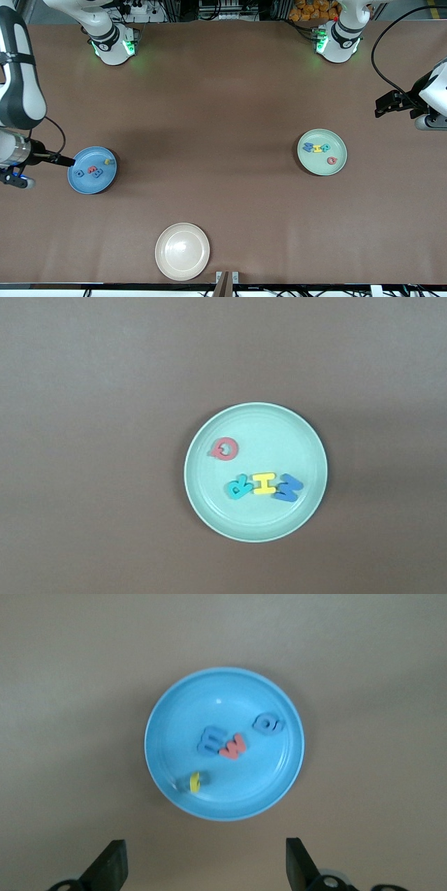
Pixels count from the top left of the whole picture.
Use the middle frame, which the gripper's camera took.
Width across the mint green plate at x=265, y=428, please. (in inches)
7.9 in.
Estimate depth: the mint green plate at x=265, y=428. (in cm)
56.4 cm.
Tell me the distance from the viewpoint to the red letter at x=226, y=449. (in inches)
22.3 in.
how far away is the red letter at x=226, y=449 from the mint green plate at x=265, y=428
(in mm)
63 mm.
